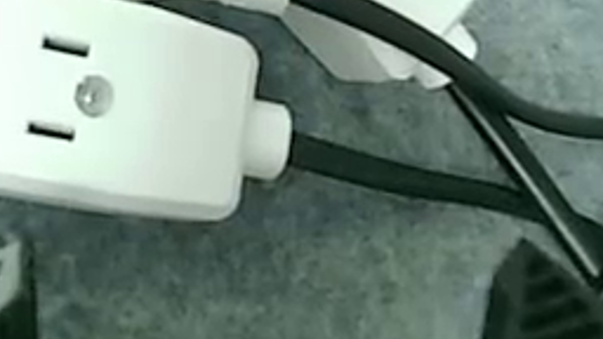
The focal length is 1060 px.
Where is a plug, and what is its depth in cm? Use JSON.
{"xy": [50, 92], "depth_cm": 14.7}
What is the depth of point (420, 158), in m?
0.18
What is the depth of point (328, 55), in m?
0.18
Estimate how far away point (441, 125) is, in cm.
18.7
